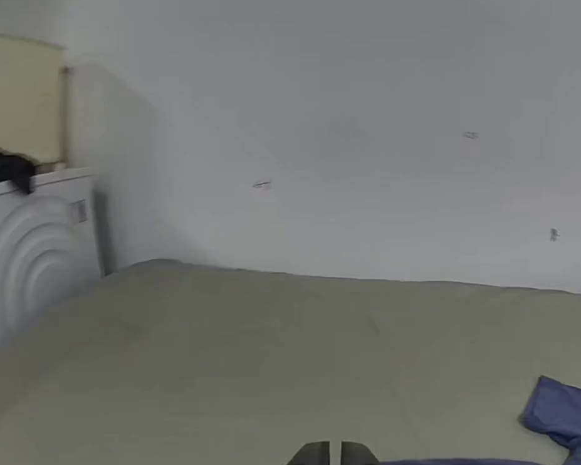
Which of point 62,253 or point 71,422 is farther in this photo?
point 62,253

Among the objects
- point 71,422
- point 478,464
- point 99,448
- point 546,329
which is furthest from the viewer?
point 546,329

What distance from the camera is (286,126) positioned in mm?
1103

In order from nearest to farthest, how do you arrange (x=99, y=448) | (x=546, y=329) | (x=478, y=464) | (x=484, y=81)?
(x=478, y=464) < (x=99, y=448) < (x=546, y=329) < (x=484, y=81)

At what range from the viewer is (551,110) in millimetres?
918

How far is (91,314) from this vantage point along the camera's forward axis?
2.464 feet

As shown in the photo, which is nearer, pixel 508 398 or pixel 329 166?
pixel 508 398

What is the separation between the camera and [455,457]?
33.6 cm

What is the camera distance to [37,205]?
0.88 metres

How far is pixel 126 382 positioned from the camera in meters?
0.51

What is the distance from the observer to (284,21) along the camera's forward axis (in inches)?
40.95

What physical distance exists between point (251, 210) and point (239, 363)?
0.67 meters

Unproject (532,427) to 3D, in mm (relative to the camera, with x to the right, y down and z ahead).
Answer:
(335, 263, 361)

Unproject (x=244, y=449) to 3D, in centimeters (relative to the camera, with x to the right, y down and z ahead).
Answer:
(-6.4, 25.8, 37.5)

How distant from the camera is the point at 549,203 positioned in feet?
3.19

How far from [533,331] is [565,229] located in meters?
0.55

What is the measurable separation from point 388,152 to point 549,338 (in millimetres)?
700

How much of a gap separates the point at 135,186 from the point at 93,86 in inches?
17.75

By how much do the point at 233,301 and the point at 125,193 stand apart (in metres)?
0.72

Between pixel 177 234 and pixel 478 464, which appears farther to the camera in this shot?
pixel 177 234

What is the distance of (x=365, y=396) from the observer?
0.48 metres

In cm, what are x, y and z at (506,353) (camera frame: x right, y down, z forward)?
(41.9, 22.5, 57.3)

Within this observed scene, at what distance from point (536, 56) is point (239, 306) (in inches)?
46.71
